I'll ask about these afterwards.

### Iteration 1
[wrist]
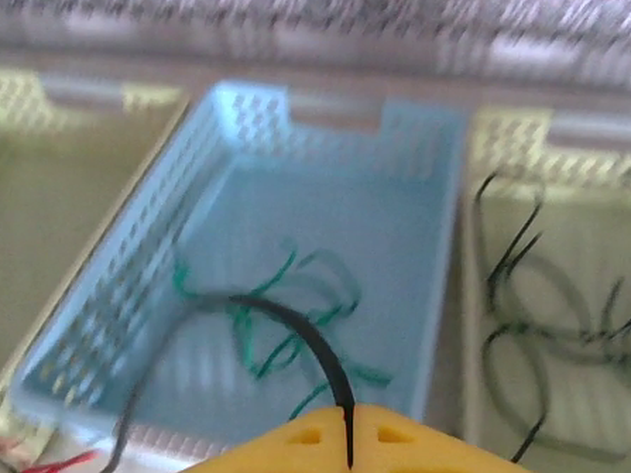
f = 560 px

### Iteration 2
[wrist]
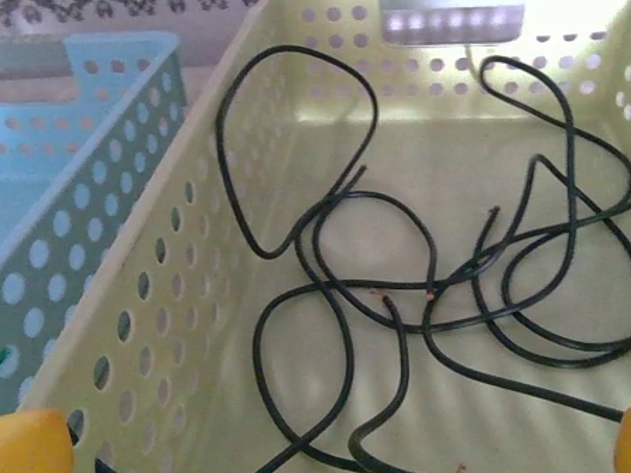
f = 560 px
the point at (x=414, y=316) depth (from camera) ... 22.9 centimeters
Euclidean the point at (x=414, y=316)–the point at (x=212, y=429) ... 9.0 centimeters
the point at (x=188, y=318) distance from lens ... 20.3 centimeters
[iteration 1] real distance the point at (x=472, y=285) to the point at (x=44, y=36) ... 60.9 centimeters
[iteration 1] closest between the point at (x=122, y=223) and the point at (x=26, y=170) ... the point at (x=122, y=223)
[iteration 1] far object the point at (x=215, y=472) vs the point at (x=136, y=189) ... the point at (x=136, y=189)
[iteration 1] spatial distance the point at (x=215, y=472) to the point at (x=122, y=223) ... 31.5 centimeters
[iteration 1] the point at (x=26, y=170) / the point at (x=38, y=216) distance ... 6.7 centimeters
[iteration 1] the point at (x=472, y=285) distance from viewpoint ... 32.0 centimeters
